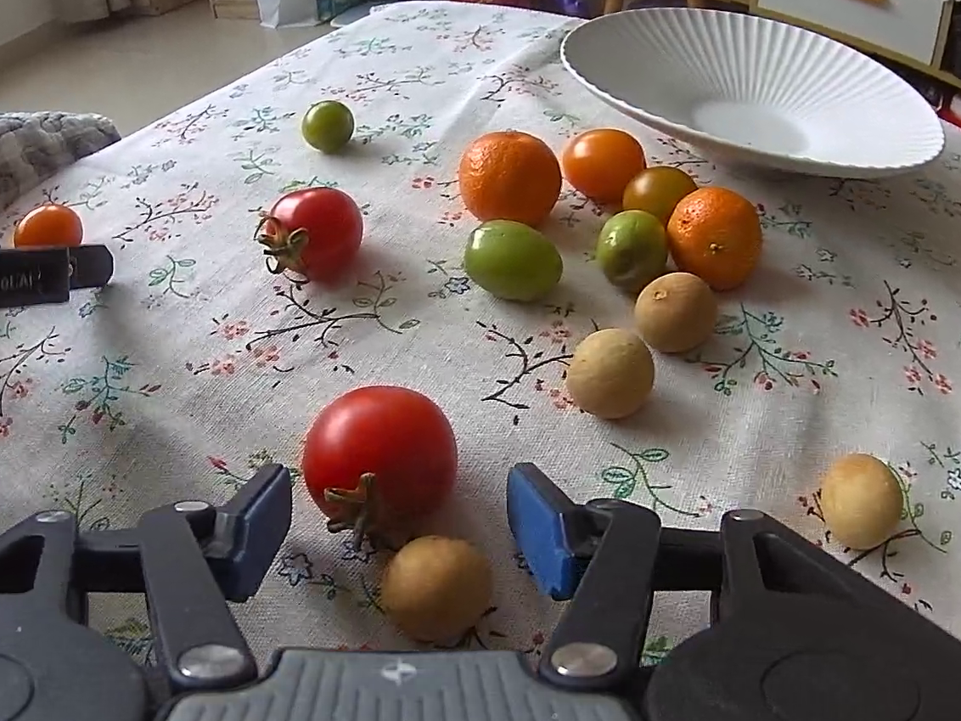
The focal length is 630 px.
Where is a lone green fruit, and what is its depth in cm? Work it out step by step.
Pixel: (328, 125)
Opposite edges: (313, 148), (343, 103)
Apparent size = sqrt((343 - 313)^2 + (148 - 103)^2) = 54 px
Actual size: about 2.8 cm
Distance from the camera = focal length * actual size / apparent size = 630 * 2.8 / 54 = 32.7 cm
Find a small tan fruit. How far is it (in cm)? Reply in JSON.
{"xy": [436, 588], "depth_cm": 13.2}
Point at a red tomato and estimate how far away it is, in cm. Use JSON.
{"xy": [379, 454], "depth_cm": 14.6}
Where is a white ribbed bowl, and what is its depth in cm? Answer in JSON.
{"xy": [755, 102], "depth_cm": 31.2}
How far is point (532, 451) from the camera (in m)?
0.179
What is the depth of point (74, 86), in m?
1.521
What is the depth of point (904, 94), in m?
0.249
